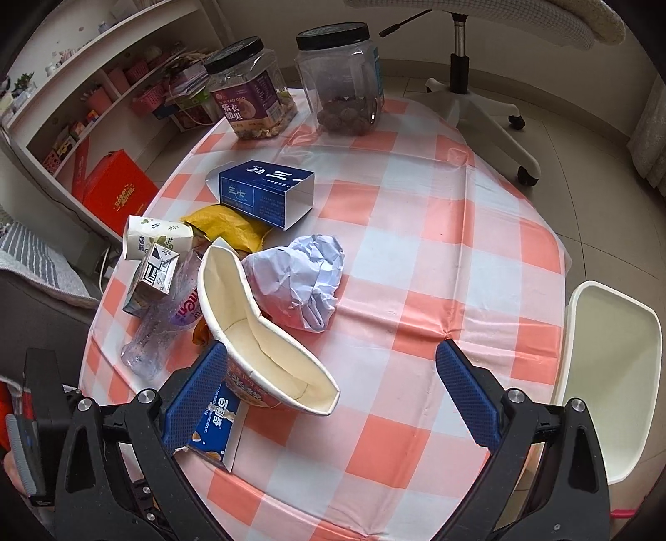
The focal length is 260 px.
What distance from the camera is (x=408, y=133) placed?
0.309m

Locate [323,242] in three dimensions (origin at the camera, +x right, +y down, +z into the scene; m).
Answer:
(-0.009, -0.026, 0.225)

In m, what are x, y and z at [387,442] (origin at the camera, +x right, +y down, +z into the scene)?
(0.043, 0.137, 0.169)

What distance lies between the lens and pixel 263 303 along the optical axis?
0.189 meters

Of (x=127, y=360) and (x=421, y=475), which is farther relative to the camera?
(x=127, y=360)

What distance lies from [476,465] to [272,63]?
0.538 meters

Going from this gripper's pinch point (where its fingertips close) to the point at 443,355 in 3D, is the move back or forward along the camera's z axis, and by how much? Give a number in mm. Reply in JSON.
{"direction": "back", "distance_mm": 26}

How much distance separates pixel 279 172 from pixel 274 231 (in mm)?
67

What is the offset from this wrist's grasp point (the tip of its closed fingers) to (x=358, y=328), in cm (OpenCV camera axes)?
(2.0, 1.2, 8.8)

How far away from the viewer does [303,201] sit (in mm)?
263

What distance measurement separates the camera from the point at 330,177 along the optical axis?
0.982ft

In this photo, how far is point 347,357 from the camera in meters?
0.208

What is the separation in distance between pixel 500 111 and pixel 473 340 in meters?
0.820

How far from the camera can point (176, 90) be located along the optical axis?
78.3cm

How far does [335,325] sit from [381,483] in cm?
14.8

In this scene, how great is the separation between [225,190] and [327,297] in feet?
0.597

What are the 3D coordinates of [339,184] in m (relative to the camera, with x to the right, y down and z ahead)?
(0.007, -0.104, 0.291)

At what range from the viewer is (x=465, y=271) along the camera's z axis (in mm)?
213

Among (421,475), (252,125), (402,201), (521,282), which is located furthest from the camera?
(252,125)

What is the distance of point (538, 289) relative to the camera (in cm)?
19.0

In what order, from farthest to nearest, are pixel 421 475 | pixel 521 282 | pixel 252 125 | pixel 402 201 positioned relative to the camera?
pixel 252 125 → pixel 402 201 → pixel 521 282 → pixel 421 475

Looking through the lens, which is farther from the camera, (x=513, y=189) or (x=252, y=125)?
(x=252, y=125)

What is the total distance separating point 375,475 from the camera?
157 mm

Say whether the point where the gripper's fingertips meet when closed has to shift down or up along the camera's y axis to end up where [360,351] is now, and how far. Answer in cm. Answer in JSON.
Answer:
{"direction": "down", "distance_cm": 3.1}

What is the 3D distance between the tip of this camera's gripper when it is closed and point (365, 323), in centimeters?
9.2

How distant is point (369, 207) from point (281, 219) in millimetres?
94

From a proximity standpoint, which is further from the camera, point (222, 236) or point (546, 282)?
point (222, 236)
